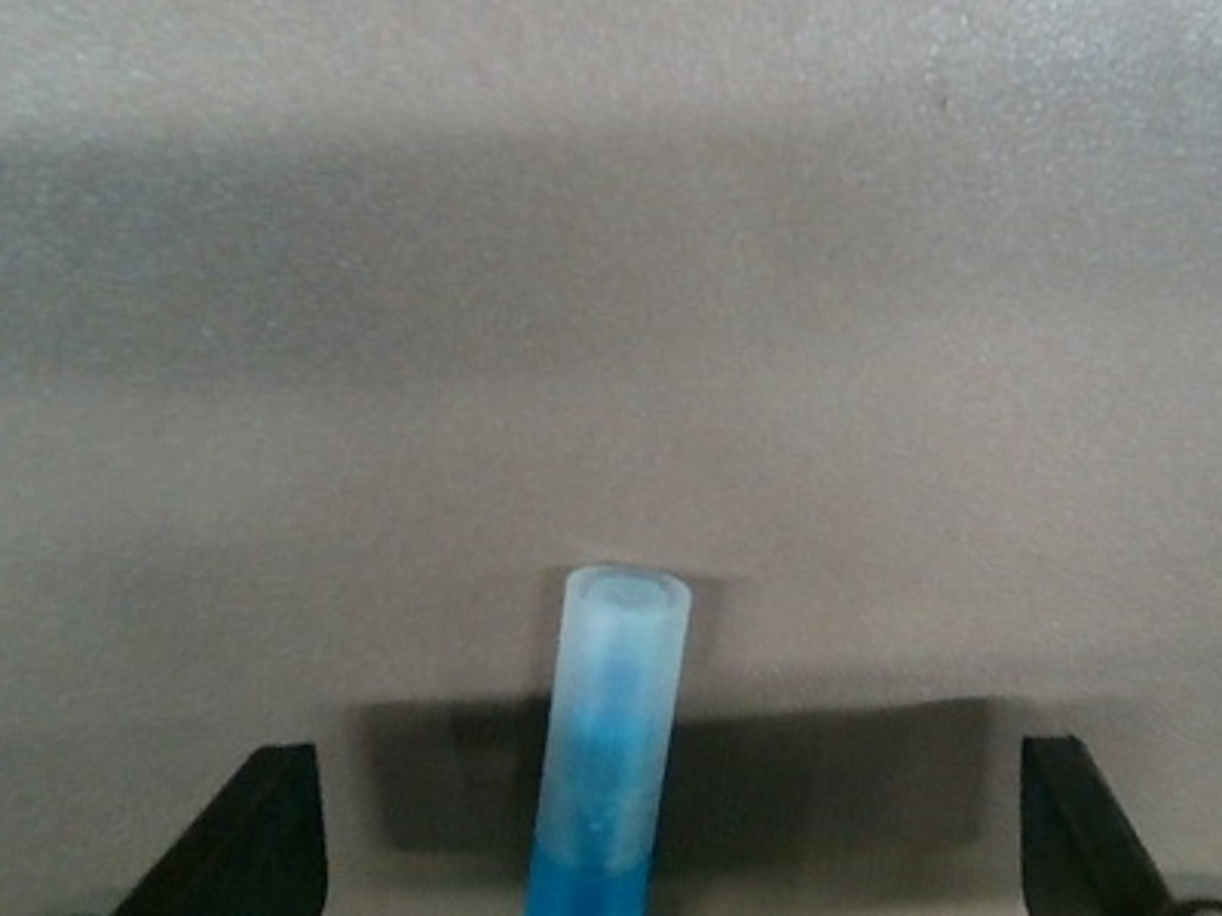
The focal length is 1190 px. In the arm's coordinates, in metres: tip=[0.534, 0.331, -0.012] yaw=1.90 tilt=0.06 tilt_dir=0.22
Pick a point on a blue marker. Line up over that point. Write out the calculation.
Blue marker: pixel (626, 617)
Spot straight below the gripper: (673, 761)
Error right in the picture ≈ -0.004 m
Error up in the picture ≈ 0.029 m
Picture right, in the arm's axes = (cos(yaw), sin(yaw)) = (cos(1.90), sin(1.90)) = (-0.323, 0.946)
Picture up, in the arm's axes = (-sin(yaw), cos(yaw)) = (-0.946, -0.323)
Move = error right * picture right + error up * picture up = -0.004 * (-0.323, 0.946) + 0.029 * (-0.946, -0.323) = (-0.026, -0.013) m
New position = tip + move = (0.534, 0.331) + (-0.026, -0.013) = (0.508, 0.318) m
Distance to move = sqrt((-0.026)^2 + (-0.013)^2) = 0.029 m
Lined up before moving (within 0.02 m)? 0.029 >= 0.02, so no
